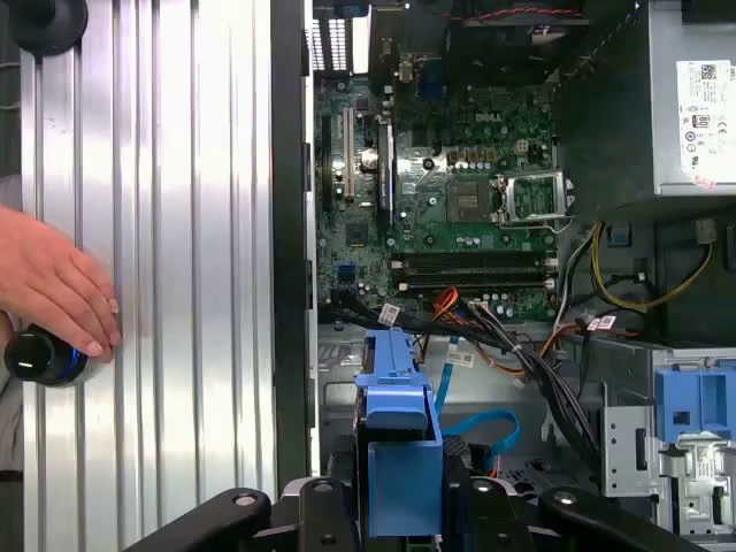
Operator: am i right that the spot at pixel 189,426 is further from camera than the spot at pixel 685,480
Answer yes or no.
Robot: Yes.
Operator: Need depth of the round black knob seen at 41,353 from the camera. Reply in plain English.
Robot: 16.0 inches.
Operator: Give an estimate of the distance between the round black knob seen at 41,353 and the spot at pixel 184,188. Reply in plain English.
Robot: Looks like 7.9 inches.
